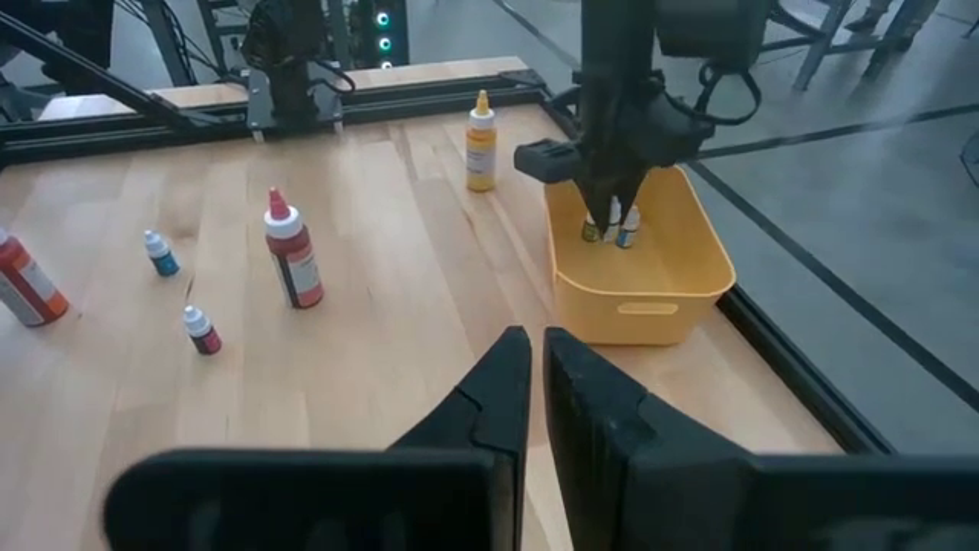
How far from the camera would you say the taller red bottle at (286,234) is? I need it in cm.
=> around 40.6 centimeters
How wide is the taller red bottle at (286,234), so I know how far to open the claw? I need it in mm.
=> around 33 millimeters
